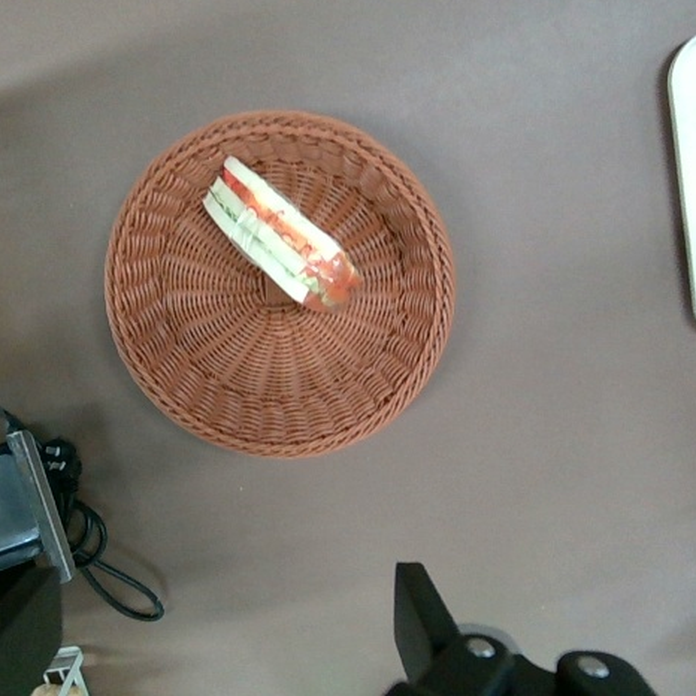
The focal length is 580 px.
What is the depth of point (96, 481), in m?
0.599
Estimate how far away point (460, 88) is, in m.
0.494
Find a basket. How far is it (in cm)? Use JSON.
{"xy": [280, 381], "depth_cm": 55.3}
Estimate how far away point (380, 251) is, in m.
0.518
